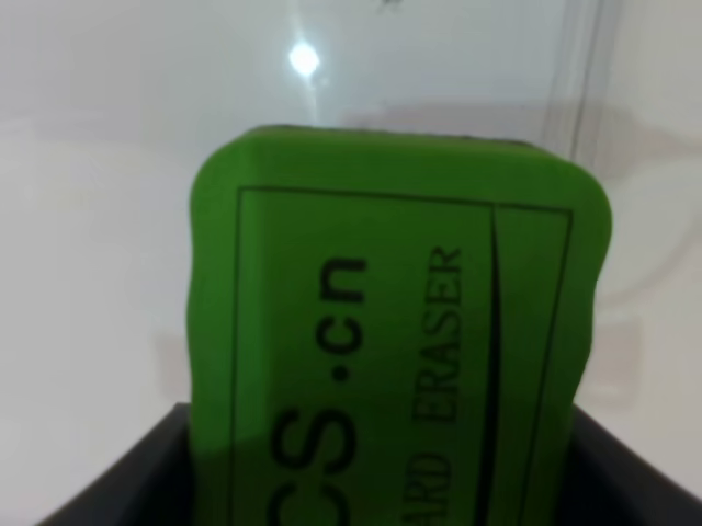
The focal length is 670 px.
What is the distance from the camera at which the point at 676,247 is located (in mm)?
255

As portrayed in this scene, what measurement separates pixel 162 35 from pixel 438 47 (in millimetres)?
95

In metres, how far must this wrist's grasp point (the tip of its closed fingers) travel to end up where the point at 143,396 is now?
0.167

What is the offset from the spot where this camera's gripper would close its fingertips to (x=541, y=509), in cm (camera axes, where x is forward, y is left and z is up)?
(-1.9, -2.6, -0.7)

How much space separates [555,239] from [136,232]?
0.190 m

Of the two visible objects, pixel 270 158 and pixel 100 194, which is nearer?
pixel 270 158

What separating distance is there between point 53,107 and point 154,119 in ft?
0.115

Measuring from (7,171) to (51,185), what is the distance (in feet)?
0.052

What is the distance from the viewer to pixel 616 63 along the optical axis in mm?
238

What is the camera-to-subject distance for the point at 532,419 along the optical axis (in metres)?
0.098

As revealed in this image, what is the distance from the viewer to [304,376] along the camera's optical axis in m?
0.098

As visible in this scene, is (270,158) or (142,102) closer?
(270,158)

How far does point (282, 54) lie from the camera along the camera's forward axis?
234 millimetres

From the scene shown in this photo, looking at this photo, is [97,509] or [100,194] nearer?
[97,509]

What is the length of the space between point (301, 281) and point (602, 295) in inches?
7.75

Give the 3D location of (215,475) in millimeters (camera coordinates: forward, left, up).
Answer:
(102, 21, -32)

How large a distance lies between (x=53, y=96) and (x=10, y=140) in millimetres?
22

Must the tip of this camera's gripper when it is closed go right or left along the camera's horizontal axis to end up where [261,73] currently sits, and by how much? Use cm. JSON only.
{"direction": "left", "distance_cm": 3.5}

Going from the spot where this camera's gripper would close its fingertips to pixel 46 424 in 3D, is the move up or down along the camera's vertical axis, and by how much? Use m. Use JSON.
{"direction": "down", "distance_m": 0.033}

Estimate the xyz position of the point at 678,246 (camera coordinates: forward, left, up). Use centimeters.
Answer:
(25.5, -12.3, 0.7)

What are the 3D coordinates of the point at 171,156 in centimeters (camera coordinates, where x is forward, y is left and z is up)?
(24.2, 6.5, 3.9)

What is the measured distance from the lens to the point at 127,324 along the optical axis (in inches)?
10.08

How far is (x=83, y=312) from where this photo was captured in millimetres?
255

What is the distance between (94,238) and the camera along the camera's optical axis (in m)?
0.248

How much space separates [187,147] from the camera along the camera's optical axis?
9.48 inches
